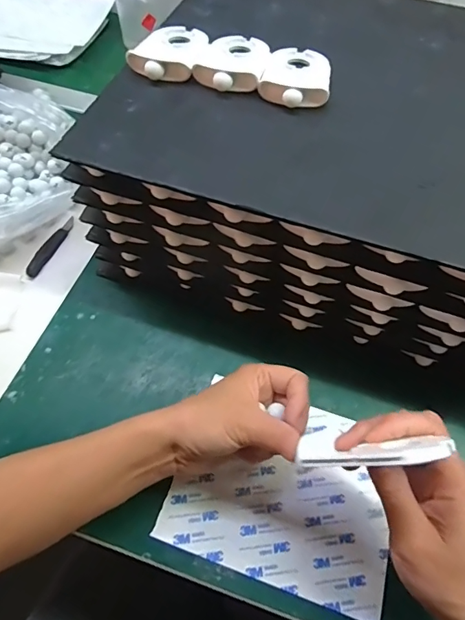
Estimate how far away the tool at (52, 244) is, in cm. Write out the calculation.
Edge pixels: (73, 216), (26, 276)
True size across the line of sight ~ 8.3 cm
Size in pixels = sqrt((73 - 26)**2 + (276 - 216)**2) = 76 px
Focal length ~ 440 px
Depth = focal length * true size / size in pixels = 440 * 8.3 / 76 = 48.1 cm
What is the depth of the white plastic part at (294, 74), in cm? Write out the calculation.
Edge pixels: (258, 82), (330, 82)
True size across the line of sight ~ 6.3 cm
Size in pixels = 330 - 258 = 72 px
Depth = focal length * true size / size in pixels = 440 * 6.3 / 72 = 38.5 cm
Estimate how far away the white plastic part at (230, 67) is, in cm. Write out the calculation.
Edge pixels: (194, 64), (267, 64)
True size across the line of sight ~ 6.5 cm
Size in pixels = 267 - 194 = 73 px
Depth = focal length * true size / size in pixels = 440 * 6.5 / 73 = 39.2 cm
